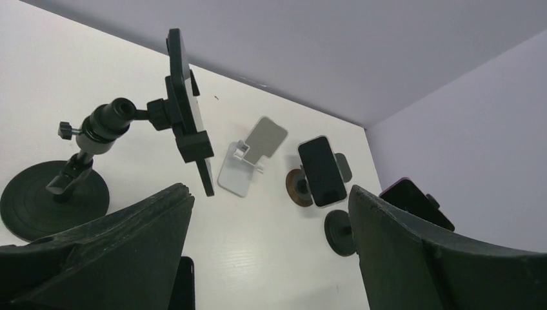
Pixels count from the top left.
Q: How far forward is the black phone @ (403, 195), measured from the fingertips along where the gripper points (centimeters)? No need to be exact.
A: 20 cm
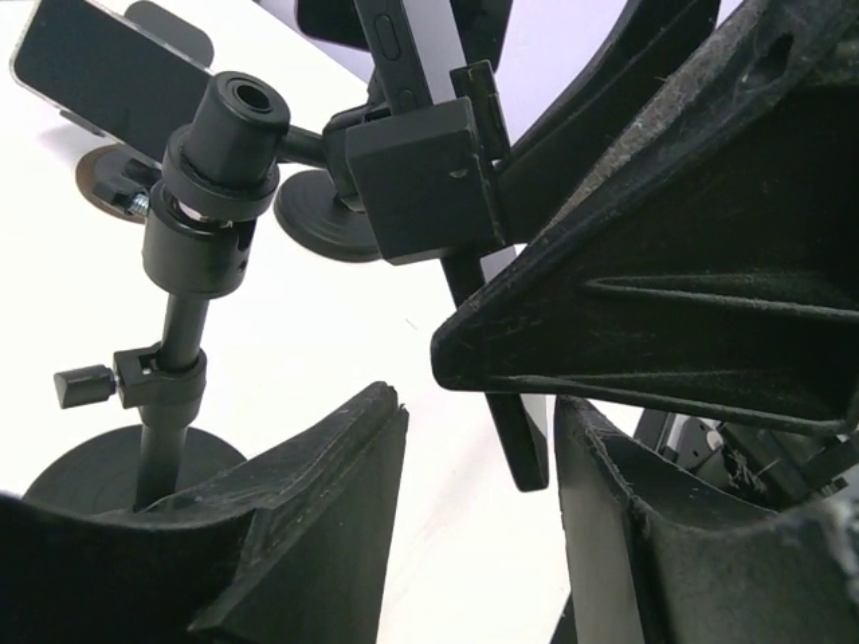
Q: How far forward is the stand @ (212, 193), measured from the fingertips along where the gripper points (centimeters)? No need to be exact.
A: 3 cm
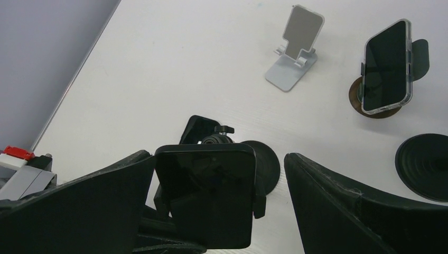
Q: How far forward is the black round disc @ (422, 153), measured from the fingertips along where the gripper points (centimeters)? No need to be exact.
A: 13 cm
